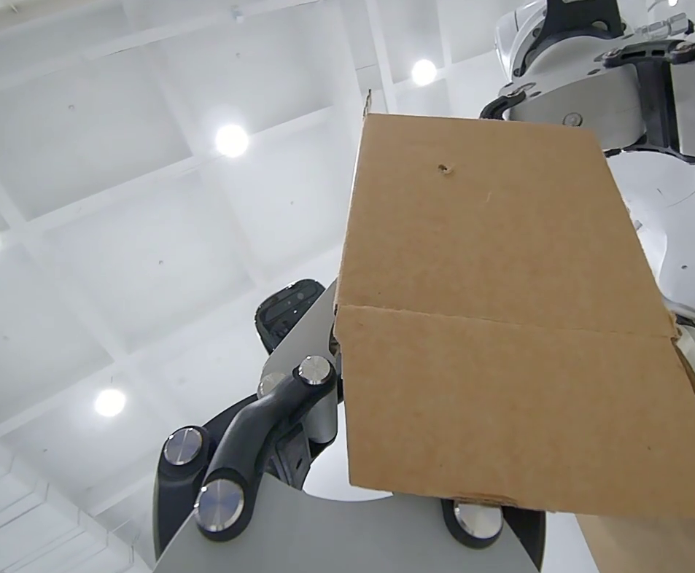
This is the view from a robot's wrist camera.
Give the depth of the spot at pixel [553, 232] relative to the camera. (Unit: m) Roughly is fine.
The spot at pixel [553, 232] lies at roughly 0.08 m from the camera.
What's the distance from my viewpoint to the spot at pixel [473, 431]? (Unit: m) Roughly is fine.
The spot at pixel [473, 431] appears at a camera distance of 0.06 m.
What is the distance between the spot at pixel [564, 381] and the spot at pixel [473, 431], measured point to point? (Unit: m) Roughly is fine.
The Euclidean distance from the spot at pixel [564, 381] to the spot at pixel [473, 431] measures 0.02 m.
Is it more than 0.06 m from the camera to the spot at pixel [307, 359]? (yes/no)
Yes.
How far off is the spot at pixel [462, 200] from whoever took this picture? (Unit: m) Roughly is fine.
The z-distance from the camera to the spot at pixel [462, 200] is 0.09 m.
